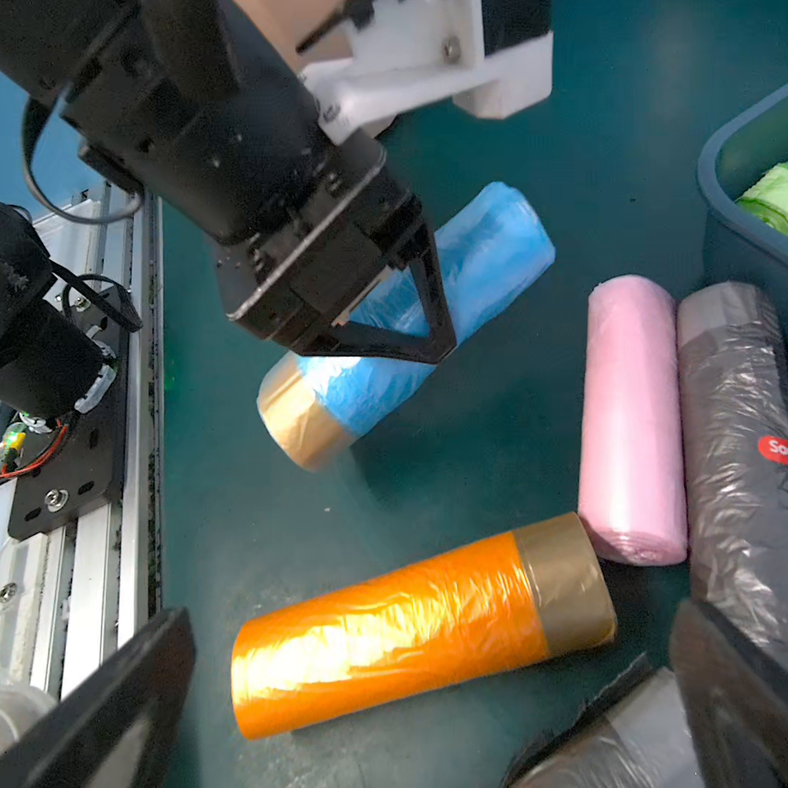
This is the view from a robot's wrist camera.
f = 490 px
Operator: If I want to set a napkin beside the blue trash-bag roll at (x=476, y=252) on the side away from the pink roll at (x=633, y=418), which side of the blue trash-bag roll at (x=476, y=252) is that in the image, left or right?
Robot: Left
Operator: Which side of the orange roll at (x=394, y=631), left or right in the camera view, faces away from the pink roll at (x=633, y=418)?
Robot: Left
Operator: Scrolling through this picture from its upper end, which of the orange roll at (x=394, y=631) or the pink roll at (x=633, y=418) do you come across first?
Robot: The pink roll
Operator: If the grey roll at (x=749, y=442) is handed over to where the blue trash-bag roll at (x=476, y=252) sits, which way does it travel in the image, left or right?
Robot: Left
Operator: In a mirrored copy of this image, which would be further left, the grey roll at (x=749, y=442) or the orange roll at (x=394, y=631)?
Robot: The grey roll
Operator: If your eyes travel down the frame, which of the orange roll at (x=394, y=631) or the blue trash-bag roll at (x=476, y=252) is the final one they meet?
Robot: The orange roll
